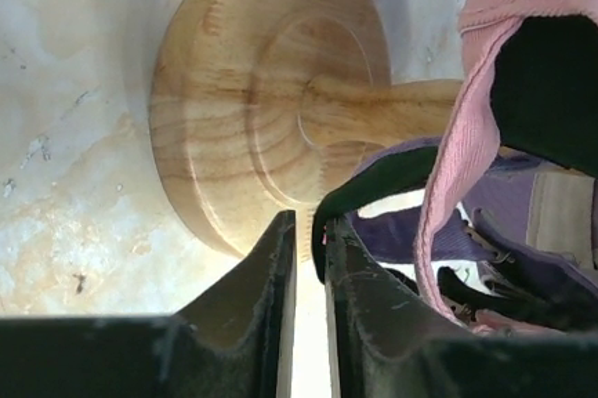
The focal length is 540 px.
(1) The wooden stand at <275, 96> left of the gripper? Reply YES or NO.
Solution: YES
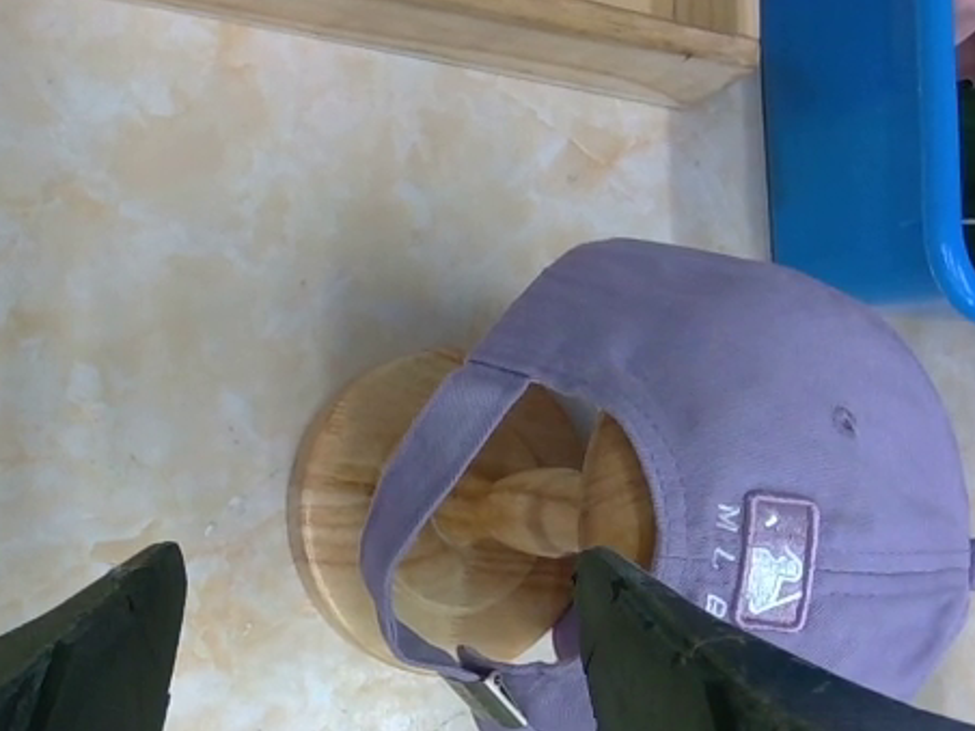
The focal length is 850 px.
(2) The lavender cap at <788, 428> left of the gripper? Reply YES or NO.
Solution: NO
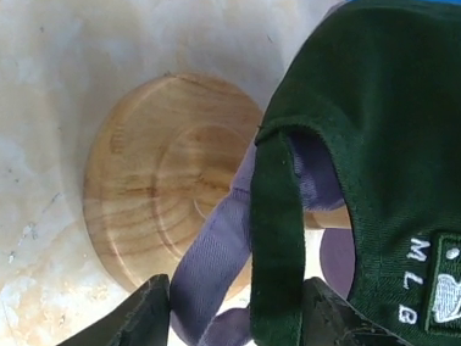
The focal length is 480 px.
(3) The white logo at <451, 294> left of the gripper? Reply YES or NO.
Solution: NO
